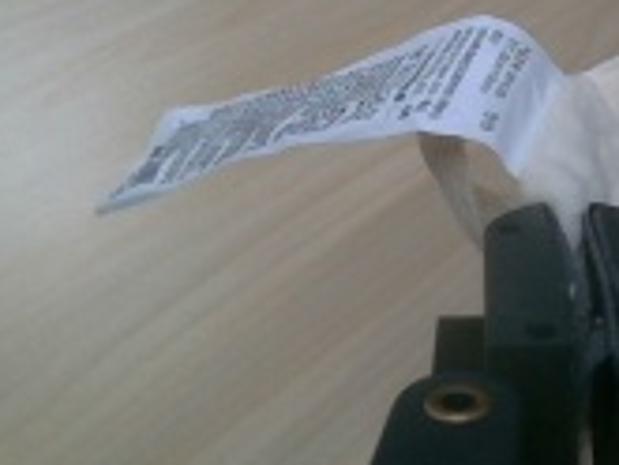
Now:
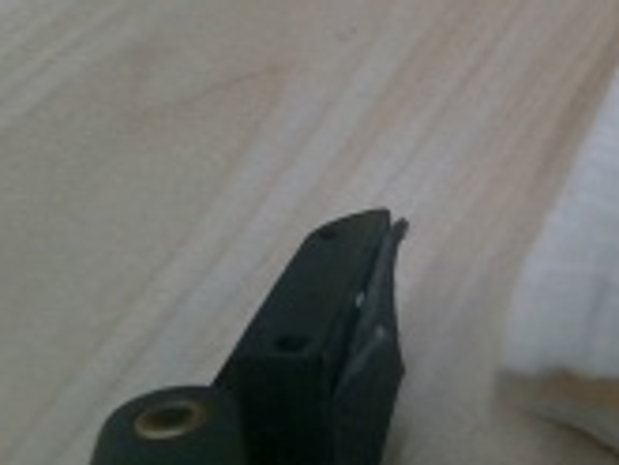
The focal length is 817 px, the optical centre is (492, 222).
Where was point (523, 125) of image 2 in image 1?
out of view
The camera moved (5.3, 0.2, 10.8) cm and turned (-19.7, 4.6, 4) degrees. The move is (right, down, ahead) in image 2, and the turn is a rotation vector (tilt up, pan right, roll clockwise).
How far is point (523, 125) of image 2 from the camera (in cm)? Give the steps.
In image 1: out of view, so can't triangulate
Estimated depth ≈ 14.6 cm
